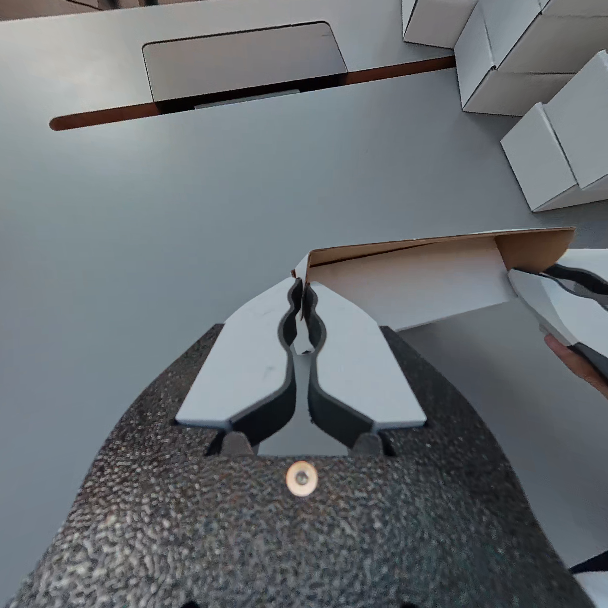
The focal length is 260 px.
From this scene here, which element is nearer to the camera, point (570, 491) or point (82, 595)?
point (82, 595)

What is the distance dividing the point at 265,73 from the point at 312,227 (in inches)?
8.92

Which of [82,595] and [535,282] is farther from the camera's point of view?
[535,282]

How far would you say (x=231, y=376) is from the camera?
2.92 inches

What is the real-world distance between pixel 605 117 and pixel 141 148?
470 mm

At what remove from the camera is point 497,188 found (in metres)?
0.32

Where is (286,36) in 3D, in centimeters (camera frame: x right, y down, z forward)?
(-2.4, -36.8, 35.0)

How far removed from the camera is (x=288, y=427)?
24.7 centimetres

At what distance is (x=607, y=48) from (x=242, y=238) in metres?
0.44

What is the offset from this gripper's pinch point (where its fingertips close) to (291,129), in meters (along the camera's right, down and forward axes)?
(-0.016, -0.207, 0.176)

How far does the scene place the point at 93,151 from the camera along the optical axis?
11.53 inches

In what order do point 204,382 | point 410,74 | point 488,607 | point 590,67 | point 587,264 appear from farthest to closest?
point 410,74
point 590,67
point 587,264
point 204,382
point 488,607

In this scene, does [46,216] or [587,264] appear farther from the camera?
[46,216]

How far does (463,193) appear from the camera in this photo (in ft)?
1.04

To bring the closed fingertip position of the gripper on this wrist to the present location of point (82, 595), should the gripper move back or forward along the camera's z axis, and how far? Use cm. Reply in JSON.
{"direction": "back", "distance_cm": 10.7}

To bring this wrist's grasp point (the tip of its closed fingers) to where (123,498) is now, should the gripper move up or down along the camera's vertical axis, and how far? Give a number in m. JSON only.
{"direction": "down", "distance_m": 0.048}

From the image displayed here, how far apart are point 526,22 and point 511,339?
0.32 m

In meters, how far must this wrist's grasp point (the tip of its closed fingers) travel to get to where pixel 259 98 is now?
0.33

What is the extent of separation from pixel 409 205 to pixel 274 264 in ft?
0.59

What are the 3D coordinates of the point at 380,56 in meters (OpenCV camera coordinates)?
(0.106, -0.344, 0.355)

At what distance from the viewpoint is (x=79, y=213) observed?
0.28 meters

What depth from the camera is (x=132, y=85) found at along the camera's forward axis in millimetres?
316

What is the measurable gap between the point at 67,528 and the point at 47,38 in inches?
21.37

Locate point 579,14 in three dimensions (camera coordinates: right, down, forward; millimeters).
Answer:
(258, -270, 238)

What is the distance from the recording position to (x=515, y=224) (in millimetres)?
313

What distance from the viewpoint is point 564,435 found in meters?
0.26

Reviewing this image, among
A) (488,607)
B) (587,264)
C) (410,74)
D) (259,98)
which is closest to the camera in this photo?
(488,607)
